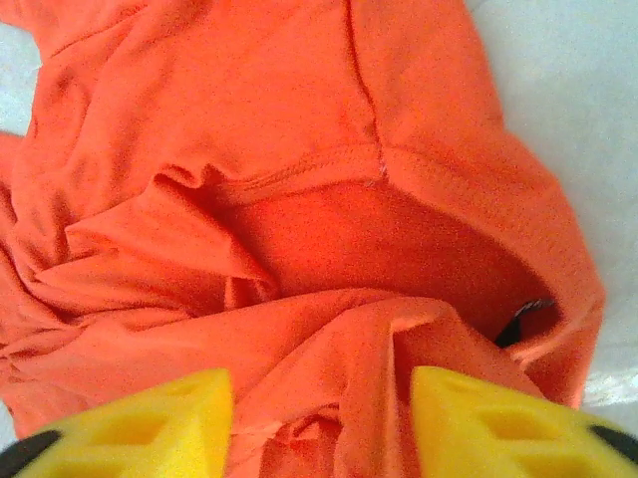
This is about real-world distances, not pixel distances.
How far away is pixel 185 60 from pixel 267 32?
0.145 feet

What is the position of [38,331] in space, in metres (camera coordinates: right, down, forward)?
(-0.179, 0.059, 0.251)

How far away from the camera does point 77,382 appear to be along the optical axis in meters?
0.249

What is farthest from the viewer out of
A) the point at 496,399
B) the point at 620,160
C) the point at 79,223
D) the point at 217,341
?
the point at 79,223

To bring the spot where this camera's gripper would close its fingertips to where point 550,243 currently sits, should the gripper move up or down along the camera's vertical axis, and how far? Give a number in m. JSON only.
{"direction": "up", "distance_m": 0.034}

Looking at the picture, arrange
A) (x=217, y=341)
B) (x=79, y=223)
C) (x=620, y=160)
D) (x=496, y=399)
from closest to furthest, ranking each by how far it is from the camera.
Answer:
(x=496, y=399) → (x=620, y=160) → (x=217, y=341) → (x=79, y=223)

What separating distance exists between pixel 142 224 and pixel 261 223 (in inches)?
2.19

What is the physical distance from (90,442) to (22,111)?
0.263 metres

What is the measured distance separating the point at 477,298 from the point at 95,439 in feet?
0.379

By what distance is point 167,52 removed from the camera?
6.82 inches

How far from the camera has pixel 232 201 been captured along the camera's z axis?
0.166 m

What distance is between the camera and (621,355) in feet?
0.389

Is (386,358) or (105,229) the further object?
(105,229)

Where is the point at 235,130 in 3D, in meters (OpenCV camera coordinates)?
(-0.032, -0.044, 0.159)

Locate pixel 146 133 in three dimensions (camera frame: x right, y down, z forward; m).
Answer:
(-0.080, -0.051, 0.185)

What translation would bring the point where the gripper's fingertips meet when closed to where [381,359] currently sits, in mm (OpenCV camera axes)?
(18, 0, 21)

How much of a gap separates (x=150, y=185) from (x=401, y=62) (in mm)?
108

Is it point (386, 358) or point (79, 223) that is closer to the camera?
point (386, 358)

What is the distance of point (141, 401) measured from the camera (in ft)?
0.242

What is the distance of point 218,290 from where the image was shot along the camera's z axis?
18.2 cm

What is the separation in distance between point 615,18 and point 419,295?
0.097 metres

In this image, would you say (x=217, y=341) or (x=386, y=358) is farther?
(x=217, y=341)

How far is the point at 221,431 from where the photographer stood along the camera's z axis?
86mm

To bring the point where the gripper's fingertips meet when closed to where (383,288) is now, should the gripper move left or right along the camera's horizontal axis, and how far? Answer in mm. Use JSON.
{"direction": "right", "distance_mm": 25}

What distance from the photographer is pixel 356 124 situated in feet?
0.445

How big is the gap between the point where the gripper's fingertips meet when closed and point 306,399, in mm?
54

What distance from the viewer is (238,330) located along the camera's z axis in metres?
0.165
